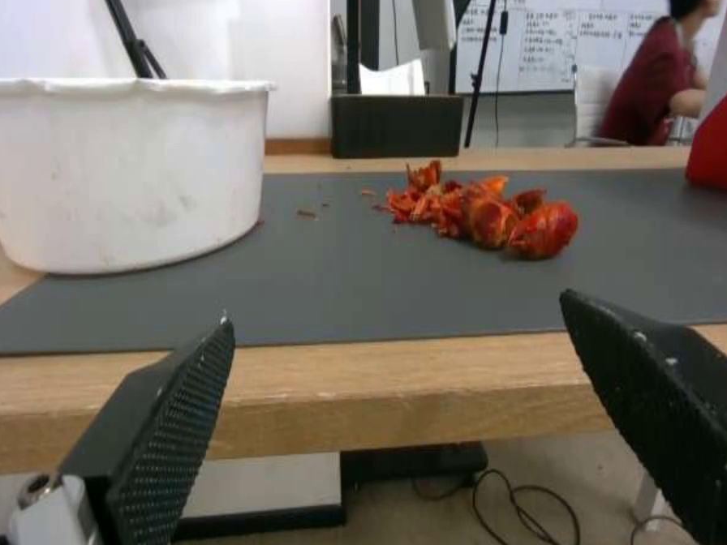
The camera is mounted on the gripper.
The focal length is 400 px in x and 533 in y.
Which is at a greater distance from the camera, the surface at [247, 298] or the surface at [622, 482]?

surface at [622, 482]

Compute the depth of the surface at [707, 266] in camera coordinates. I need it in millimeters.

272

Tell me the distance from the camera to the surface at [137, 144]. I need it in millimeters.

233

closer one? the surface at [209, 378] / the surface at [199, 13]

surface at [209, 378]

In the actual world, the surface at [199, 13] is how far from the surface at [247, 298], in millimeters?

616

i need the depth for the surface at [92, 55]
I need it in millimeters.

683

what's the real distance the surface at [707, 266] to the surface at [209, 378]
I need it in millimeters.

328

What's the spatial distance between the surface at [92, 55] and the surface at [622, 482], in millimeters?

1529

